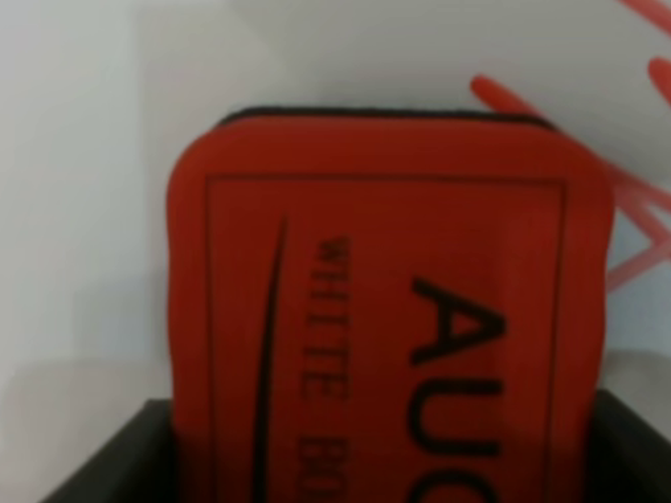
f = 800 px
Q1. distance camera the surface at (453, 363)
a) 17 millimeters b) 57 millimeters c) 32 millimeters d) 103 millimeters
A1. d

Q2. the camera and the surface at (195, 450) more than 200 millimeters apart?
a) No b) Yes
A2. a

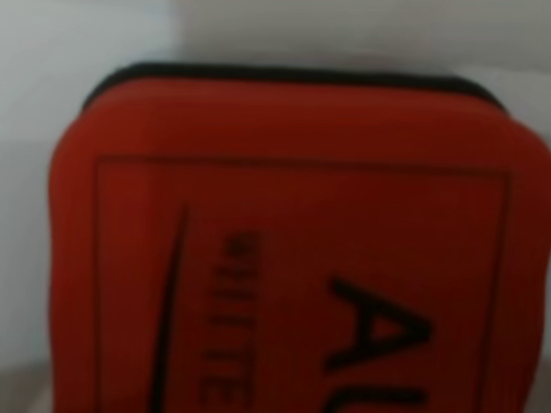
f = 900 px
Q3. distance camera the surface at (40, 357)
a) 74 millimeters b) 41 millimeters c) 135 millimeters d) 245 millimeters
A3. c

Q4. the camera and the surface at (39, 147) more than 200 millimeters apart?
a) Yes b) No
A4. b

